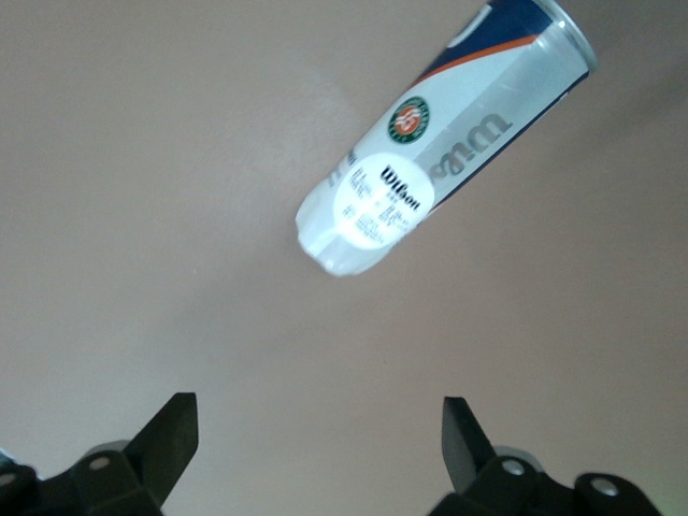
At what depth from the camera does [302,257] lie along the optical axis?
1.268ft

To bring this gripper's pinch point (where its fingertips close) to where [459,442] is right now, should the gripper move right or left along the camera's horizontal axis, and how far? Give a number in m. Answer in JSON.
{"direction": "right", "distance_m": 0.045}

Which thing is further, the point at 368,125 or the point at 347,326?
the point at 347,326

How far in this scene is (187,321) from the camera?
0.450 m

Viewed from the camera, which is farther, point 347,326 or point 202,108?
point 347,326

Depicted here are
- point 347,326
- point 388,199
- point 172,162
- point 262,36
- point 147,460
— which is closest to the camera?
point 147,460

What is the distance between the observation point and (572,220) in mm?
325

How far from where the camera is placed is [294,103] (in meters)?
0.326

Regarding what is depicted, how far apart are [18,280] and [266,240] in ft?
1.031

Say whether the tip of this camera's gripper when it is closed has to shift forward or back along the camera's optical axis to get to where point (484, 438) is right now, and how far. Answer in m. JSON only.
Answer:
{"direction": "back", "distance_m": 0.042}

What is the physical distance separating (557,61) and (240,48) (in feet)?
0.730

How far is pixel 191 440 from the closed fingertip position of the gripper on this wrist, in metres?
0.048

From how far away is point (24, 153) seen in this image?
39.3 cm

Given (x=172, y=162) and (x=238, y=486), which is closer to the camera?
(x=172, y=162)

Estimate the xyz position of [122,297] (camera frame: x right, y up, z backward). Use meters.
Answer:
(-0.246, -0.038, -0.452)

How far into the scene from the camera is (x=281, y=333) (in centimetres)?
43.3

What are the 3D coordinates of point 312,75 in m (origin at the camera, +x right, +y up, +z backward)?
(-0.027, 0.141, -0.314)

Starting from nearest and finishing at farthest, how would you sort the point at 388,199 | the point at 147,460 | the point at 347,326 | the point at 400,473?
1. the point at 147,460
2. the point at 388,199
3. the point at 347,326
4. the point at 400,473

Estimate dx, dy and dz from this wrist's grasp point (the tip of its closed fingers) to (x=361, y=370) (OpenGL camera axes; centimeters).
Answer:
(2.5, -5.0, -27.1)

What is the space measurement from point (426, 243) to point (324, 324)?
0.439ft

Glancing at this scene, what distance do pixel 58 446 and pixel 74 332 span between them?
0.811 ft

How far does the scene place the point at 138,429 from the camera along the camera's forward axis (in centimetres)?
55.7

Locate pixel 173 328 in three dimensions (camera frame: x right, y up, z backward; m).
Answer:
(-0.192, -0.073, -0.459)

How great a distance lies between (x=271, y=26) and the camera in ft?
0.998

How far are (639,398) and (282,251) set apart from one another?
1.185 ft

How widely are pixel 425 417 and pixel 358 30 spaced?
374 mm

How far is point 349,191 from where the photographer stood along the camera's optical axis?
0.914 ft
